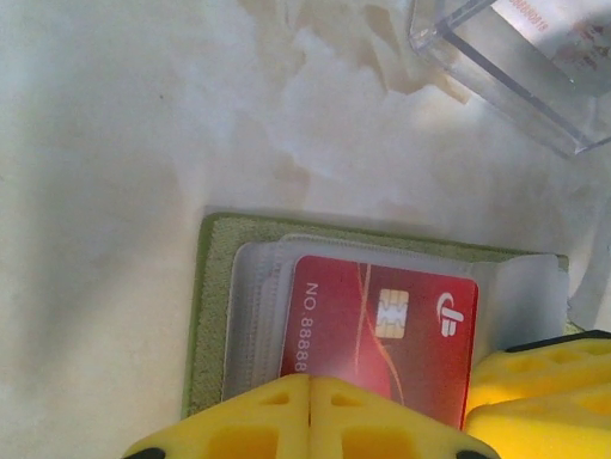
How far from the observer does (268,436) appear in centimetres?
7.3

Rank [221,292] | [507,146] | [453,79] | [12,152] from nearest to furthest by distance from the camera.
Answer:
[12,152]
[221,292]
[453,79]
[507,146]

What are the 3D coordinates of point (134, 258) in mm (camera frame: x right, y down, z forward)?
(-30, 5, 84)

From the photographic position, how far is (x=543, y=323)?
0.166 meters

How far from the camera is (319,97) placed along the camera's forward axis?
0.107 m

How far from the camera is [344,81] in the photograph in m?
0.112

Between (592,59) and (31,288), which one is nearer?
(31,288)

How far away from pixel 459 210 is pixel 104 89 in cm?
10.5

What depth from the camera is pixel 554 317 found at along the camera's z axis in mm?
170

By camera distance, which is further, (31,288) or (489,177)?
(489,177)

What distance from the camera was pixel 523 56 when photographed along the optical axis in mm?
157

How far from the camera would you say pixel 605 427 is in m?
0.091

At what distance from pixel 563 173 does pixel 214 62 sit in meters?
0.153

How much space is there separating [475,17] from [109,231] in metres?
0.120

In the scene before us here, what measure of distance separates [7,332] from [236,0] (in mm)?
72

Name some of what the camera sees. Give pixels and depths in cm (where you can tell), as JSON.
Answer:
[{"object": "clear plastic tray", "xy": [553, 34]}, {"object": "red credit card", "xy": [379, 328], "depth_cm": 10.5}, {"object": "olive-green card holder", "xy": [208, 311], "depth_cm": 9.3}]

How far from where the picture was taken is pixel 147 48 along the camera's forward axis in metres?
0.083

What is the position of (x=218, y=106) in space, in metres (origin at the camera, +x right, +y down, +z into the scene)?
(-0.017, -0.024, 0.092)
